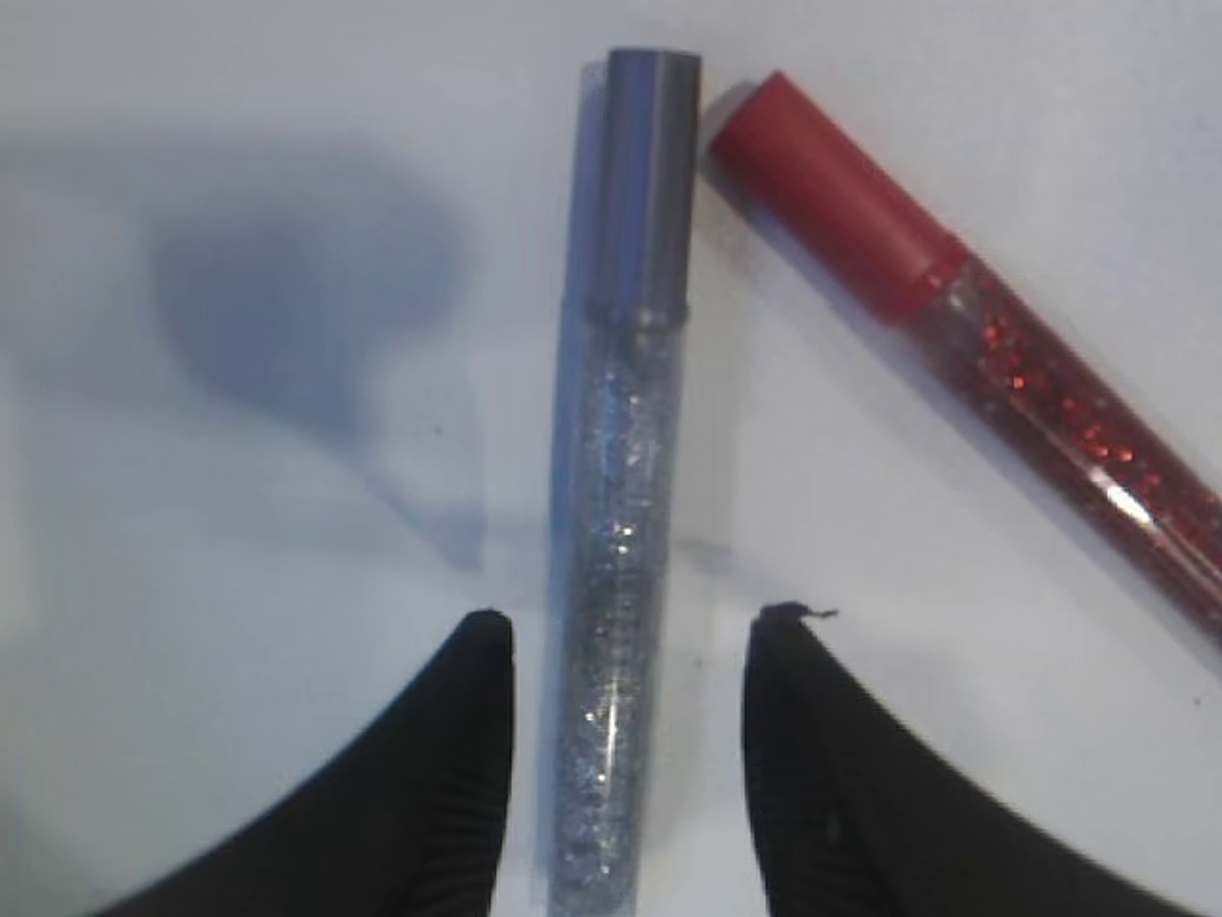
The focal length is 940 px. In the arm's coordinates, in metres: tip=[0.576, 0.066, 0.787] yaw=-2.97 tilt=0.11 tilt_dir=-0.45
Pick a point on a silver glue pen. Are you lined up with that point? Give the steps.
Silver glue pen: at (621, 516)
Going straight down, the gripper lands at: (635, 625)
Offset right in the image ~ -0.002 m
Offset up in the image ~ 0.016 m
Image right, in the arm's axes = (cos(yaw), sin(yaw)) = (cos(-2.97), sin(-2.97)) = (-0.985, -0.171)
Image up, in the arm's axes = (-sin(yaw), cos(yaw)) = (0.171, -0.985)
Move = offset right * image right + offset up * image up = -0.002 * (-0.985, -0.171) + 0.016 * (0.171, -0.985) = (0.005, -0.015) m
New position = tip + move = (0.576, 0.066) + (0.005, -0.015) = (0.581, 0.051) m
Length of the move = sqrt(0.005**2 + (-0.015)**2) = 0.016 m
Lined up (within 0.02 m)? 0.016 < 0.02, so yes
